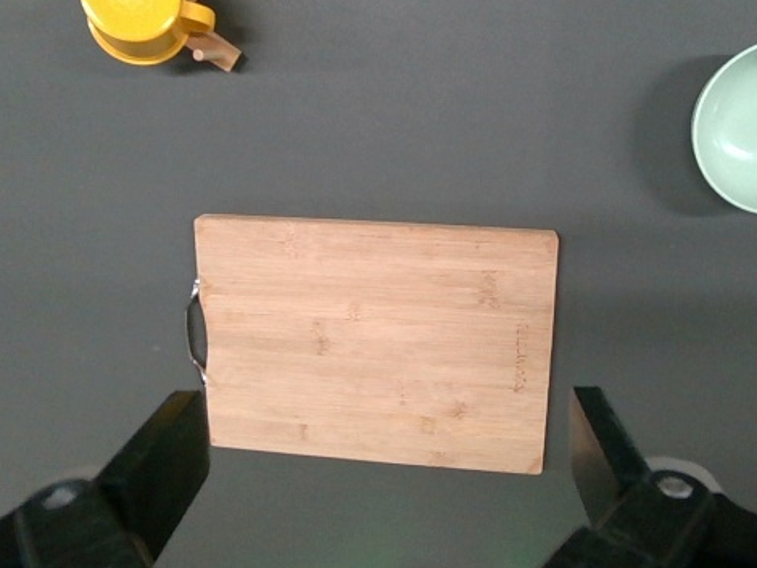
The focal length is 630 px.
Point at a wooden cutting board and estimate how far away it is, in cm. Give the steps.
Position in the image: (369, 340)
Endpoints: (207, 335), (550, 352)
Size in the image = √((550 - 207)² + (352 - 335)²) = 343 px
Actual size ≈ 32.4 cm
Depth = focal length × actual size / size in the image = 630 × 32.4 / 343 = 59.5 cm
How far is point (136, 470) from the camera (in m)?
0.115
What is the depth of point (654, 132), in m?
0.525
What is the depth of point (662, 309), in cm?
55.6
